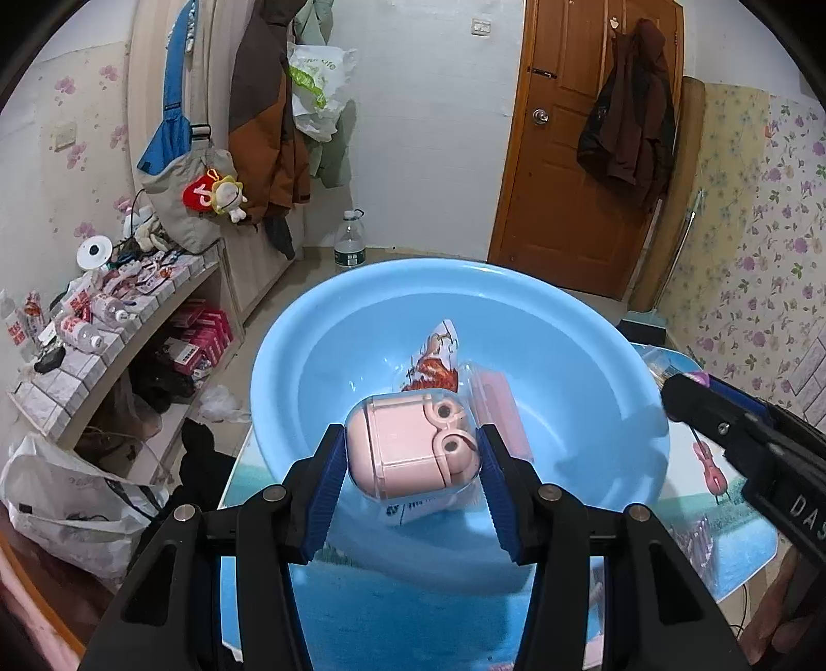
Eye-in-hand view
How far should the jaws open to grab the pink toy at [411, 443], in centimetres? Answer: 4.3
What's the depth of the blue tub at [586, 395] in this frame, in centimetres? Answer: 22.2
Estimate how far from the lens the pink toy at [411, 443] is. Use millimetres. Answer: 101
